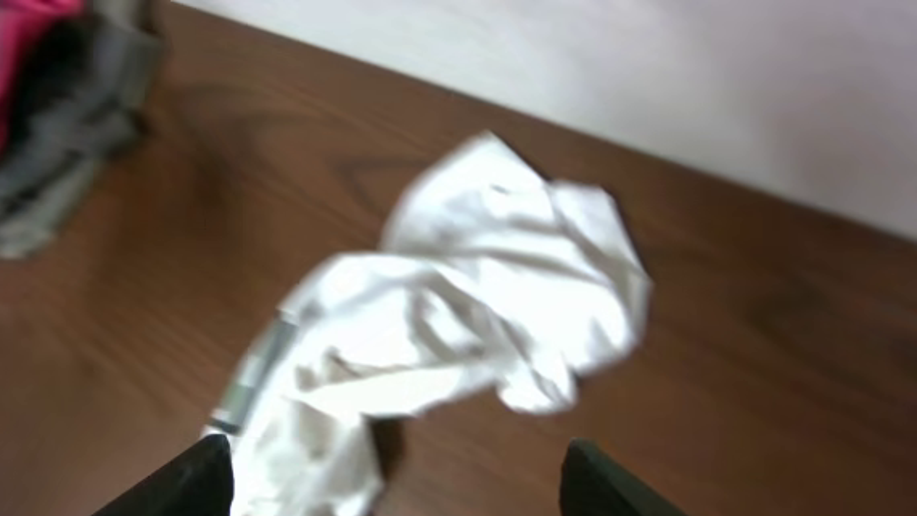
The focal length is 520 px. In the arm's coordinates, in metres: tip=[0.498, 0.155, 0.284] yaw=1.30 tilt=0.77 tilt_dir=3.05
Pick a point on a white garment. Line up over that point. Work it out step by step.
White garment: pixel (496, 298)
Spot straight below the gripper: (466, 467)
Offset right in the image ≈ 0.026 m
Offset up in the image ≈ 0.115 m
Image right, in the arm's axes = (cos(yaw), sin(yaw)) = (cos(1.30), sin(1.30)) = (0.267, 0.964)
Image up, in the arm's axes = (-sin(yaw), cos(yaw)) = (-0.964, 0.267)
Move = offset right × image right + offset up × image up = 0.026 × (0.267, 0.964) + 0.115 × (-0.964, 0.267) = (-0.104, 0.056) m
New position = tip + move = (0.498, 0.155) + (-0.104, 0.056) = (0.394, 0.211) m
Length of the move = √((-0.104)² + 0.056²) = 0.118 m
Lined up before moving (within 0.02 m)? 0.118 ≥ 0.02, so no
